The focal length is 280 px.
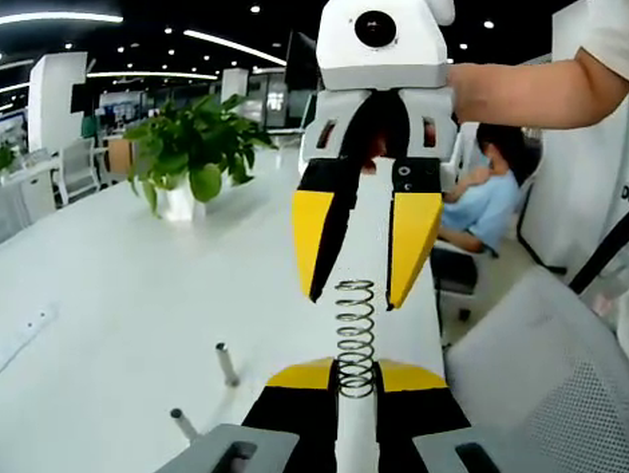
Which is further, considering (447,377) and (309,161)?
(447,377)

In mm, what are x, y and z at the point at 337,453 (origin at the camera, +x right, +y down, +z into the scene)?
(14, 194, 199)

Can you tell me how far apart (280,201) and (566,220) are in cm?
247.7

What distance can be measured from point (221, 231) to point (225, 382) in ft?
1.30

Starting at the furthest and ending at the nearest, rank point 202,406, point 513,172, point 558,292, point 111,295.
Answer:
1. point 513,172
2. point 111,295
3. point 202,406
4. point 558,292

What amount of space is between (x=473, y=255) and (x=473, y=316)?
78.5 centimetres

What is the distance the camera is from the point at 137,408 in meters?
0.21

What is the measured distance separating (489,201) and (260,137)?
0.83m

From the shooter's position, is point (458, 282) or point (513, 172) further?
point (458, 282)

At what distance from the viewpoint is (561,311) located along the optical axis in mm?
174

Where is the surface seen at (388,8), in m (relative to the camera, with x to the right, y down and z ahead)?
(0.034, -0.119, 0.109)

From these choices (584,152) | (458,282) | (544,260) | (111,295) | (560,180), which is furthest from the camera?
(544,260)

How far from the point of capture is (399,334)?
1.132 ft

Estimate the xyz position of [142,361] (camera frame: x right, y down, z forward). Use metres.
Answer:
(-0.213, 0.147, 0.273)

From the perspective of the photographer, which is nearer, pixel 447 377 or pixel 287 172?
pixel 447 377

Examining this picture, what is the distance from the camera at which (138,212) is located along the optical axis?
69.8cm

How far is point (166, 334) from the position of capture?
321 mm

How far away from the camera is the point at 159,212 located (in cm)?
64.8

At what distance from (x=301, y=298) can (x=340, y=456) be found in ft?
0.80

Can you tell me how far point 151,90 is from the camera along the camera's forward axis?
4990 millimetres

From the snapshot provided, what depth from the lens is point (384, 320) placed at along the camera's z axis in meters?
0.37

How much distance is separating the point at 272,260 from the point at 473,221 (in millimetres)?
825

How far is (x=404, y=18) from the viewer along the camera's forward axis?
110mm
